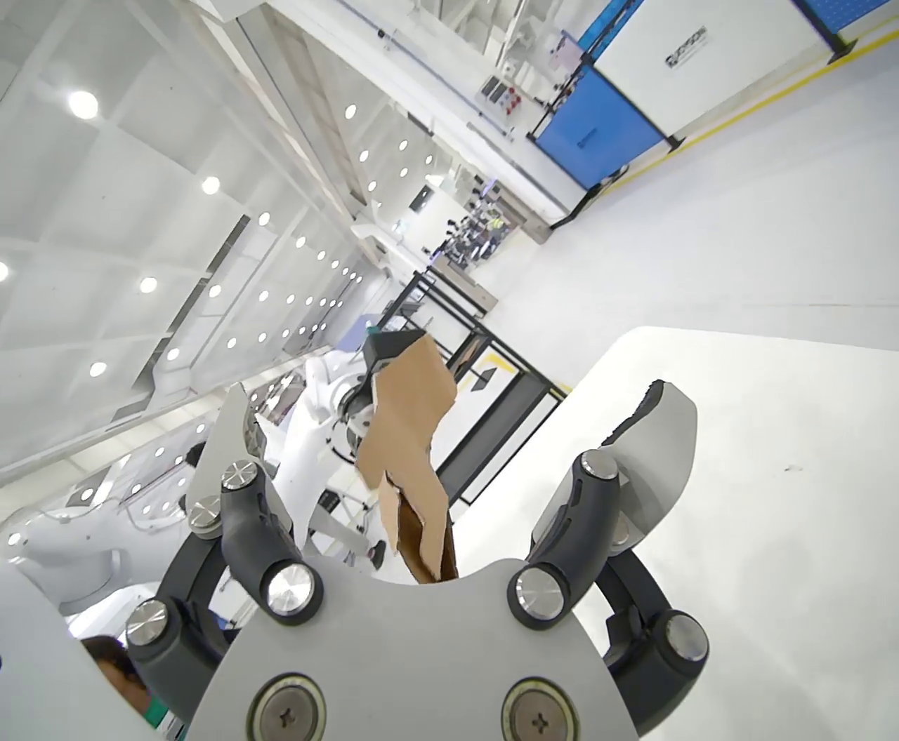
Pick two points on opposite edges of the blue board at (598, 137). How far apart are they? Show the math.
Physical size ≈ 86.3 cm
Opposite edges: (562, 104), (626, 163)
Size in pixels = √((626 - 562)² + (163 - 104)²) = 87 px
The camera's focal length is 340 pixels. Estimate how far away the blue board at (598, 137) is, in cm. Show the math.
Depth = focal length · physical size / size in pixels = 340 · 86.3 / 87 = 337.3 cm
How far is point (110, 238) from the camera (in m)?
3.247
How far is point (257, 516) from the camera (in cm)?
7.5
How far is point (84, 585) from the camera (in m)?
0.419
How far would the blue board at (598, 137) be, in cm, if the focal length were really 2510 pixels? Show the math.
Depth = focal length · physical size / size in pixels = 2510 · 86.3 / 87 = 2489.8 cm
